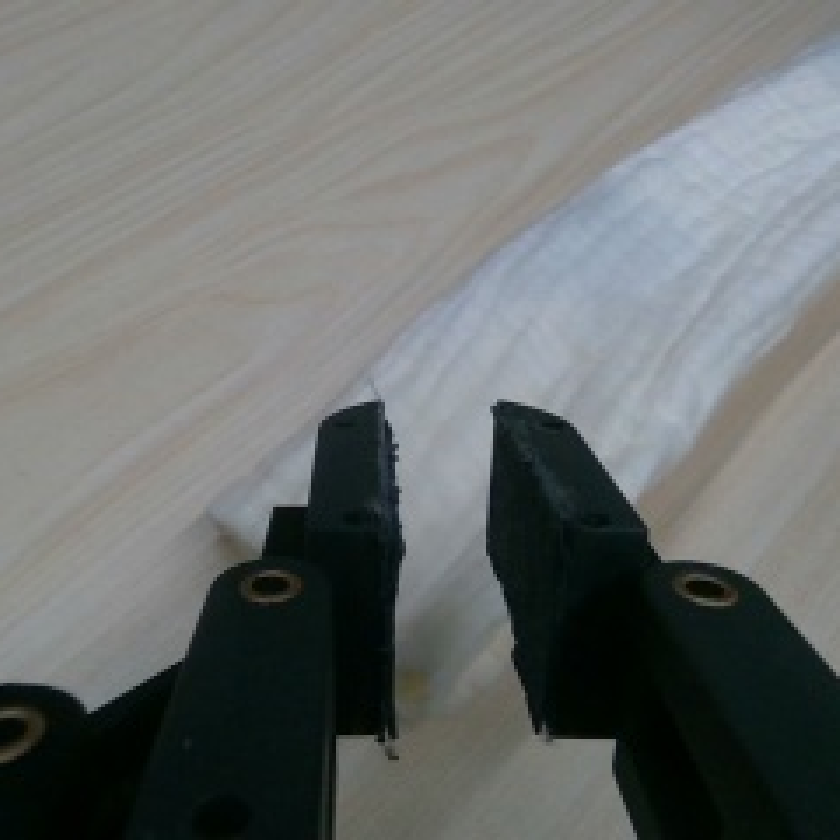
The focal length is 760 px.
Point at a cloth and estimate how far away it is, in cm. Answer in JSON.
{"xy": [607, 323], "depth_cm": 19.1}
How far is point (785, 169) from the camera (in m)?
0.22
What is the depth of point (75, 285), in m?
0.21
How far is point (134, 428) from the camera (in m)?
0.19
